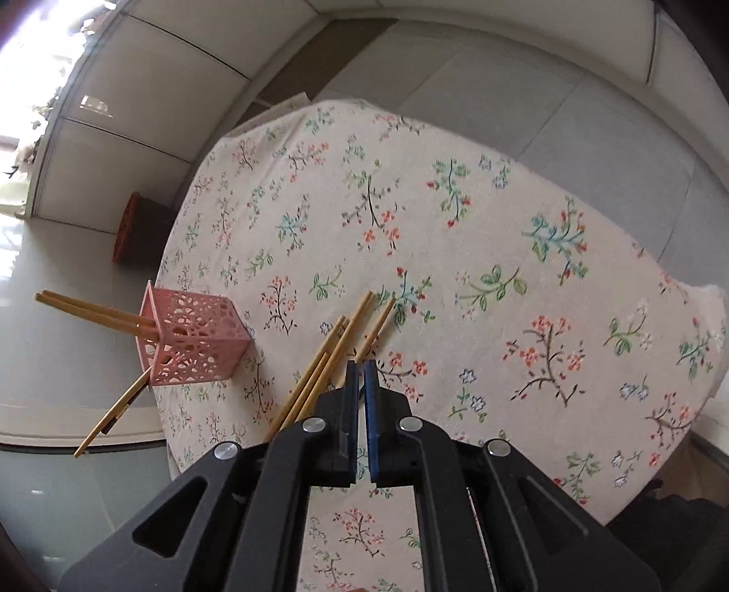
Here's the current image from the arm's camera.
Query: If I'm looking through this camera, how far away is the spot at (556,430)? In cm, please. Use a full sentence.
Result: Seen from the camera, the spot at (556,430) lies at a depth of 12.5 cm.
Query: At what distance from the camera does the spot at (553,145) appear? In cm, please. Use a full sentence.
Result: From where the picture was taken, the spot at (553,145) is about 34.7 cm away.
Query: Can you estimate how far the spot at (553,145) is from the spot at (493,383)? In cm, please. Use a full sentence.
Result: The distance of the spot at (493,383) from the spot at (553,145) is about 45.6 cm.
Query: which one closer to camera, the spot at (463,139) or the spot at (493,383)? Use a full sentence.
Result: Depth-wise, of the spot at (463,139) and the spot at (493,383), the nearer is the spot at (493,383).
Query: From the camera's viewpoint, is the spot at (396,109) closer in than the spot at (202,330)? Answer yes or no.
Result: No.
